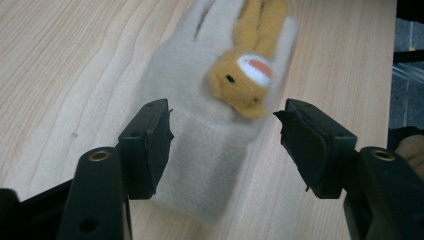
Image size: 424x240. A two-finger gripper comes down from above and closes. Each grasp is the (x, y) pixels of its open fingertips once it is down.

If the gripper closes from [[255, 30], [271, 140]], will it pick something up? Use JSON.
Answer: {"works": false, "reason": "slips"}

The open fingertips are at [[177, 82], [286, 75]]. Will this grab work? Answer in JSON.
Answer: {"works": true}

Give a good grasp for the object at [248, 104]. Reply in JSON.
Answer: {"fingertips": [[186, 88], [281, 87]]}

